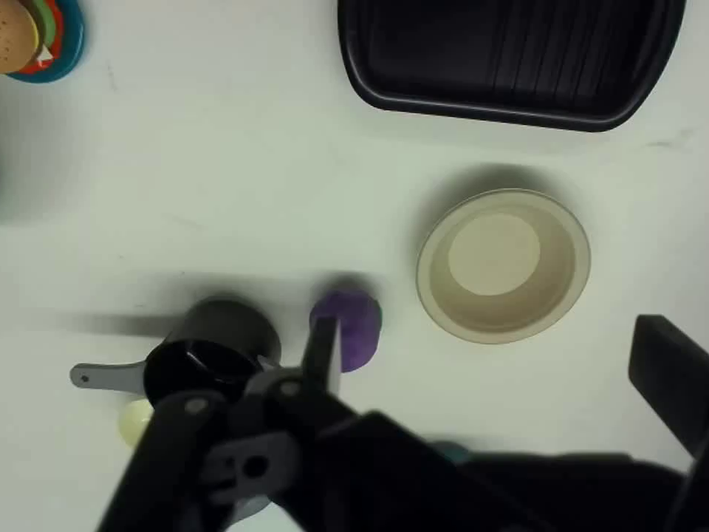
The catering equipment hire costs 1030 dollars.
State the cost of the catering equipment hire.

1030 dollars

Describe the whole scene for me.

A robot gripper reaches over a white surface, near a small purple object and a black pot with a grey handle. A round cream-coloured bowl sits to the right, with a black tray at the top edge. Part of what looks like a toy burger on a blue-green base shows in the top left corner.

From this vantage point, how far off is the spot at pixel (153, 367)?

50.8 cm

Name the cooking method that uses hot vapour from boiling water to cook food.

Steaming

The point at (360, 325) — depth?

48.8 cm

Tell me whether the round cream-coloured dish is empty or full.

Empty

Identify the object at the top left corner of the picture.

It looks like a toy burger on a blue-green base.

